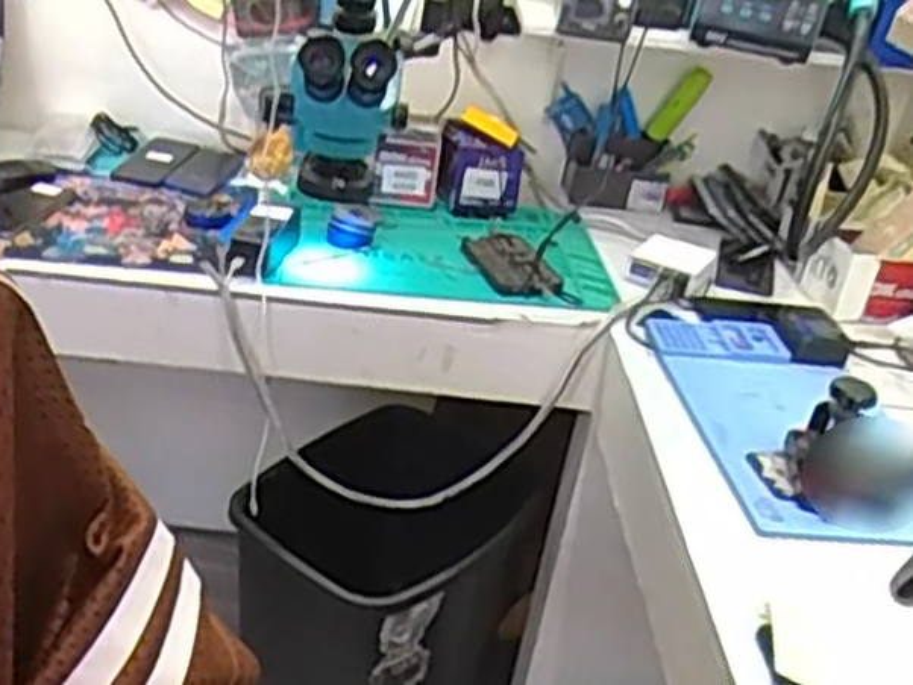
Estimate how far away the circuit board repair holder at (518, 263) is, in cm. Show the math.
Edges: (462, 239), (560, 292)
True size ≈ 14.4 cm
Apparent size = √((560 - 462)² + (292 - 239)²) = 111 px
Focal length ≈ 1120 px
Distance from the camera = focal length × true size / apparent size = 1120 × 14.4 / 111 = 145.3 cm
